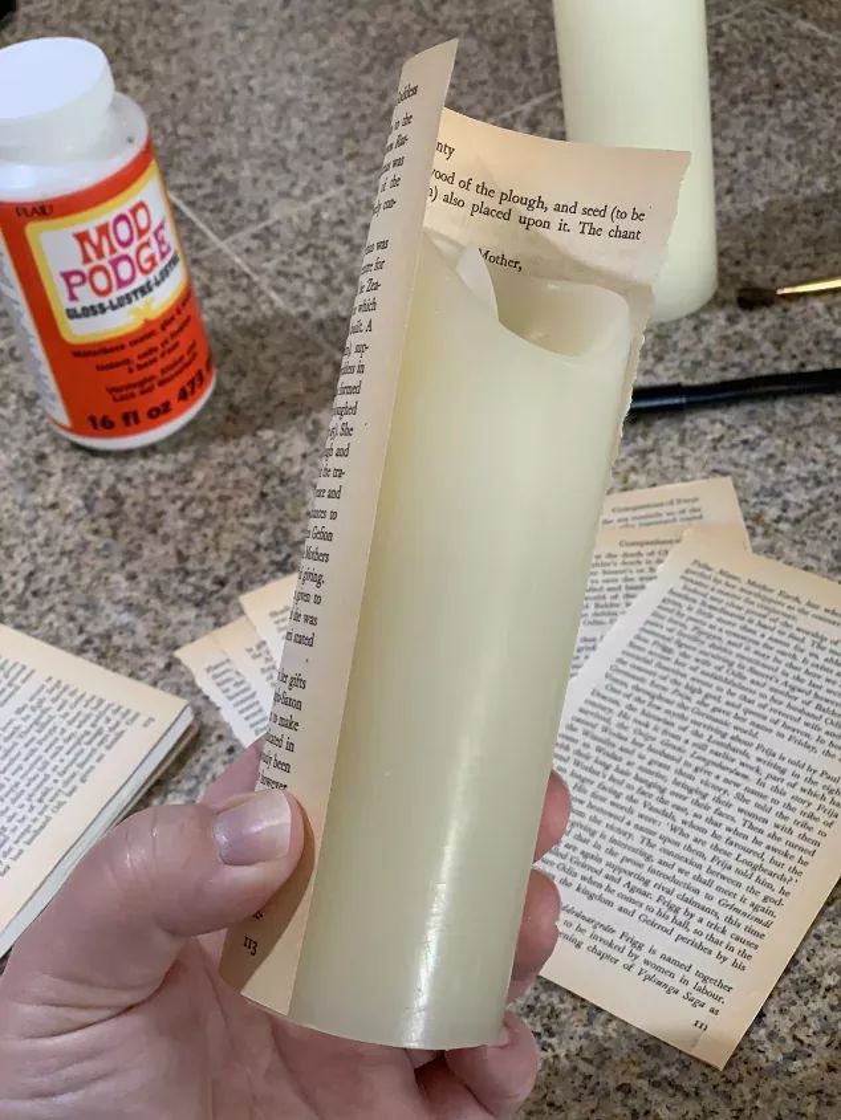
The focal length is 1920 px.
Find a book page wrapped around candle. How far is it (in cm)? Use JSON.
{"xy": [452, 567], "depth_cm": 39.3}
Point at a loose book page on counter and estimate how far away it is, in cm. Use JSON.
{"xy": [702, 797], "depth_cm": 55.0}
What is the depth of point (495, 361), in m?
0.391
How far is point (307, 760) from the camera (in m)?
0.400
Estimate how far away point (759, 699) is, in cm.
57.3
